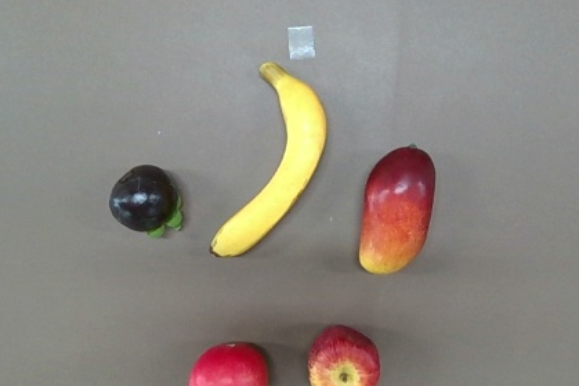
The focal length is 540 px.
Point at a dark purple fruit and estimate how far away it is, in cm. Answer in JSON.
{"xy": [144, 202], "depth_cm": 48.4}
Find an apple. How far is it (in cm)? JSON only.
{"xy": [343, 357], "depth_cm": 48.9}
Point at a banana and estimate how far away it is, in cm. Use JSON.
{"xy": [264, 212], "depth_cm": 49.8}
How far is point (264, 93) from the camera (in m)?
0.518
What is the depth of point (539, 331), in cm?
54.2
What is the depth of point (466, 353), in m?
0.548
